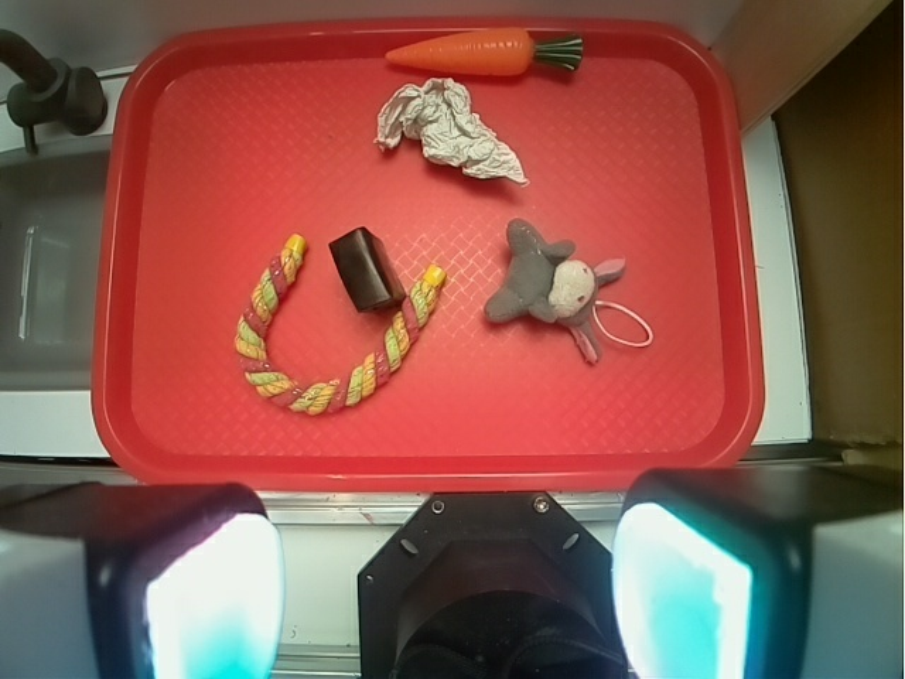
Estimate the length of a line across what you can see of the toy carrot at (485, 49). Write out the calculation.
True span ≈ 3.0 cm
Endpoints: (485, 30), (485, 77)
Span in the image = 77 - 30 = 47 px
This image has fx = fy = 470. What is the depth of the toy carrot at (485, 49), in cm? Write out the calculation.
Distance from the camera = focal length · true span / span in the image = 470 · 3.0 / 47 = 30.0 cm
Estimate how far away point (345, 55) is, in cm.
31.7
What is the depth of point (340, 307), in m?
0.302
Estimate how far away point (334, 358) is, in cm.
29.9
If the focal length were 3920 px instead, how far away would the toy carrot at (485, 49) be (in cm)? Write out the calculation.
Distance from the camera = focal length · true span / span in the image = 3920 · 3.0 / 47 = 250.2 cm
